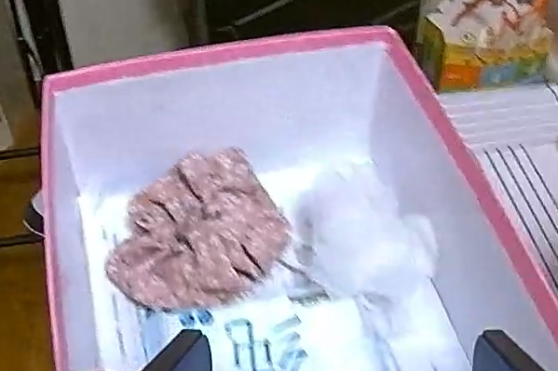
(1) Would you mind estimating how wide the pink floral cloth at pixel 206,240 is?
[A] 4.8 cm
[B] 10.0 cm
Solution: B
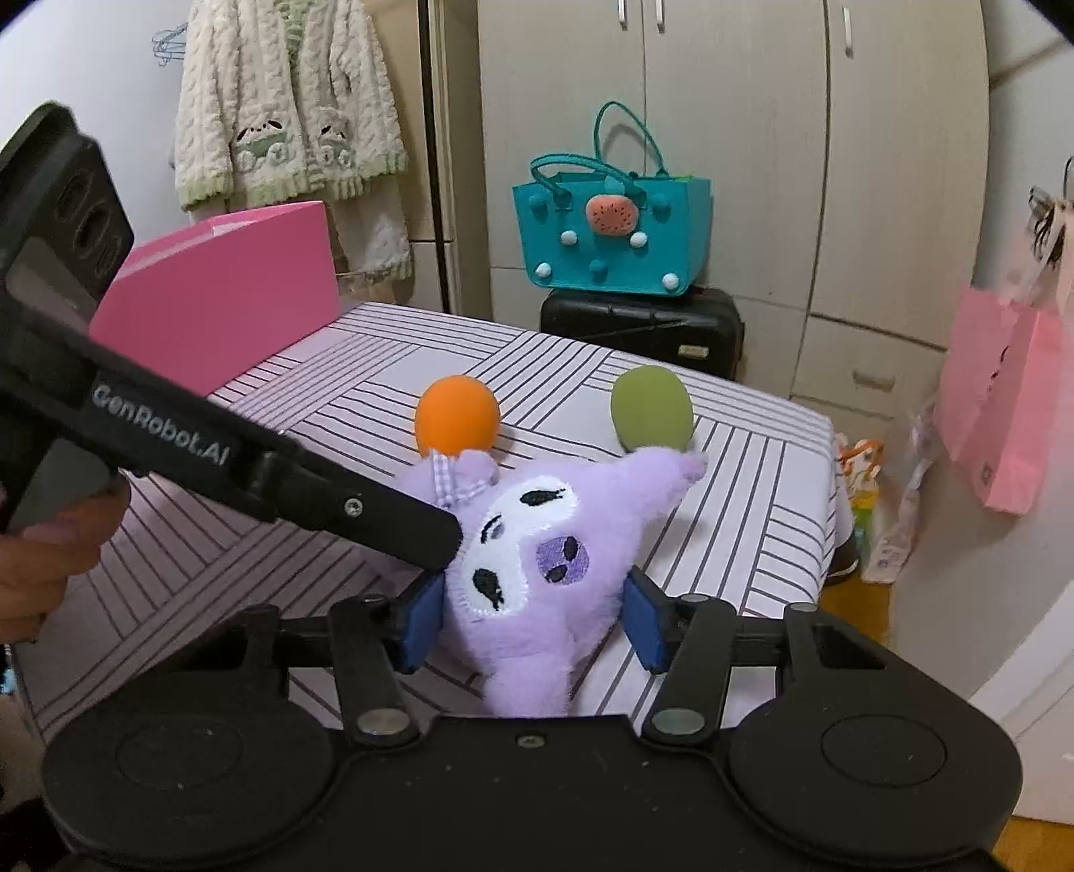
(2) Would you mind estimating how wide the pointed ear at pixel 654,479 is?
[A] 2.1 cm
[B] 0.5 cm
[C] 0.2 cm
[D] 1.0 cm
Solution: A
